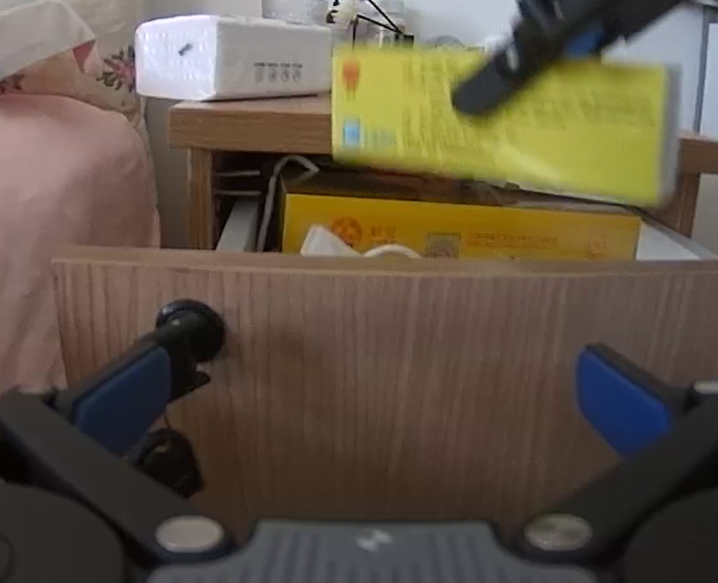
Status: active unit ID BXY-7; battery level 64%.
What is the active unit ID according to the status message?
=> The active unit ID is BXY-7.
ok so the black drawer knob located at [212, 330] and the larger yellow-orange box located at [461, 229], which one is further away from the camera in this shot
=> The larger yellow-orange box
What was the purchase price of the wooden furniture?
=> The photo cannot reveal that.
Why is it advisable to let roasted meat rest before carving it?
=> Resting allows the meat to retain more of its juices when it is carved.
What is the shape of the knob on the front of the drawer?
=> The knob is round.
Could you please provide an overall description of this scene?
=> An open wooden drawer containing a yellow box and other items faces the camera, with a gripper visible along the lower edge of the view. Above the drawer, a dark implement is in front of or holding another yellow box, which appears blurred. A white package rests on the wooden surface behind, and pink fabric is visible on the left.
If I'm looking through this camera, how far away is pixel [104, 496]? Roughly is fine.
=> 0.07 meters
